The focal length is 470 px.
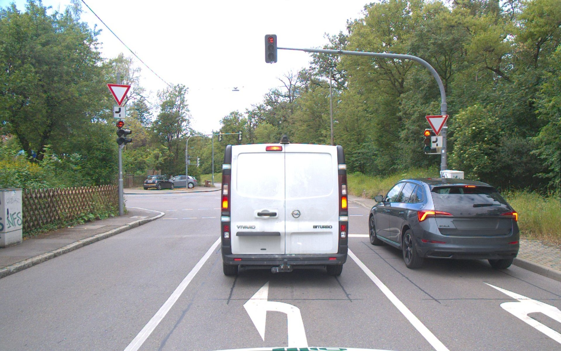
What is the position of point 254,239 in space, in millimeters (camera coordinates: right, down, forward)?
(-430, 888, 6533)

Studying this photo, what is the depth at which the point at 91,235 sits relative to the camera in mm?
11501

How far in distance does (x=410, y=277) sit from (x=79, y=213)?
1024cm

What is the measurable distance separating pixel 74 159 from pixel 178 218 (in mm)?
4176

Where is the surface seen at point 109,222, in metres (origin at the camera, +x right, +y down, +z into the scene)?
(-5.46, 1.48, 14.66)

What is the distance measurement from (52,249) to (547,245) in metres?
10.1

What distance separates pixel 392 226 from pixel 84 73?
14.2m

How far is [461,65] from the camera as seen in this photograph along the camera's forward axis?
25.8 meters

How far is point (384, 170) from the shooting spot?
3924cm

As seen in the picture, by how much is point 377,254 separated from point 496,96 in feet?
49.0

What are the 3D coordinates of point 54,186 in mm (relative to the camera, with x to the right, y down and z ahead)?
(-6672, 383, 13656)

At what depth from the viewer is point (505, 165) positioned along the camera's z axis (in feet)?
74.4

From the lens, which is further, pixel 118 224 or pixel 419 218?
pixel 118 224

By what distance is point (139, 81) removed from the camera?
6594 cm

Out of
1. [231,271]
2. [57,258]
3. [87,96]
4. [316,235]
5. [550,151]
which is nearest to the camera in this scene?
[316,235]

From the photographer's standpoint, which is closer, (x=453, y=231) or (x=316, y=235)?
(x=316, y=235)

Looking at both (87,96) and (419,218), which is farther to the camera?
(87,96)

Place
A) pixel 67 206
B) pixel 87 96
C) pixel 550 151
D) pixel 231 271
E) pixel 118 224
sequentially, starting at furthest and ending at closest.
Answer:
pixel 87 96
pixel 550 151
pixel 118 224
pixel 67 206
pixel 231 271

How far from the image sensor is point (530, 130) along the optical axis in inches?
799

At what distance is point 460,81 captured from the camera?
1058 inches

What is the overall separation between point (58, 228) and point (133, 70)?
58346 millimetres

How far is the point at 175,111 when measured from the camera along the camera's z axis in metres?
69.4

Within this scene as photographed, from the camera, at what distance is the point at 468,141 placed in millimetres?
21479
